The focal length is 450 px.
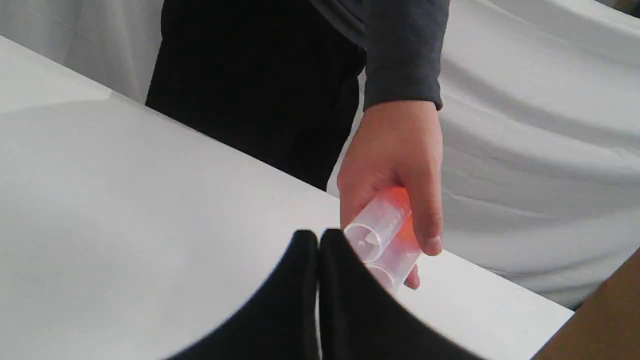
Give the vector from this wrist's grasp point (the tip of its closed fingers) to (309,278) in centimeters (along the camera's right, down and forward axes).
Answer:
(-0.3, -0.5, -3.2)

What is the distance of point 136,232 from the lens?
0.43 m

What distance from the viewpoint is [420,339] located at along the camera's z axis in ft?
0.22

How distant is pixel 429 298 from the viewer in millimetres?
577

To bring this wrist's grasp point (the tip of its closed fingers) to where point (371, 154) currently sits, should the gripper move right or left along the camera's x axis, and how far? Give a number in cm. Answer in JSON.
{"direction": "right", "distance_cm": 4.1}

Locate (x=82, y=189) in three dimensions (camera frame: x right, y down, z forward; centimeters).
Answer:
(-23.1, 3.5, 45.3)

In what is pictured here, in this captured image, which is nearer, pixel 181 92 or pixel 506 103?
pixel 181 92

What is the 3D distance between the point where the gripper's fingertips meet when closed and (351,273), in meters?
0.03

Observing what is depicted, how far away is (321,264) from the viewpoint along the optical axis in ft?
0.32

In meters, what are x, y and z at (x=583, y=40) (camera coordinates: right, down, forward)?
(0.675, -0.284, 1.140)

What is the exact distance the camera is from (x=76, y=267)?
0.37m

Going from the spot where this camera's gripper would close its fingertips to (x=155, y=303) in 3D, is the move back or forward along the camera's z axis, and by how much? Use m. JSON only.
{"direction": "forward", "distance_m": 0.251}

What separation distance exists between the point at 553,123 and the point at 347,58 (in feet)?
2.75

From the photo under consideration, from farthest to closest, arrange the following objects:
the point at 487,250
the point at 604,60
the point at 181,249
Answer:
the point at 487,250
the point at 604,60
the point at 181,249

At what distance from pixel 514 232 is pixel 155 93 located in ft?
3.96

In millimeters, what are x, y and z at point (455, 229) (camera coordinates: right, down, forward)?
(457, 244, 1464)

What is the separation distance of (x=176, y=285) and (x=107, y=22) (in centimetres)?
101.7

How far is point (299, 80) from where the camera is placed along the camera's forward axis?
67.7cm

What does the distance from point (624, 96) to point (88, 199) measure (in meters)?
1.31

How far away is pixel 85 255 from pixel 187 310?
0.321 ft

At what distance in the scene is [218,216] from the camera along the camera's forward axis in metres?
0.52

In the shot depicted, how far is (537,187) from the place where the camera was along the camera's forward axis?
53.82 inches

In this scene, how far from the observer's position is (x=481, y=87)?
48.05 inches

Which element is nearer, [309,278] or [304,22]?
[309,278]

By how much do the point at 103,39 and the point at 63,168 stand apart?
870mm

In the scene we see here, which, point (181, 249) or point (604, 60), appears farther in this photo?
point (604, 60)

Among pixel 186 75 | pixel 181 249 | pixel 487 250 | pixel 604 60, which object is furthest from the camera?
pixel 487 250
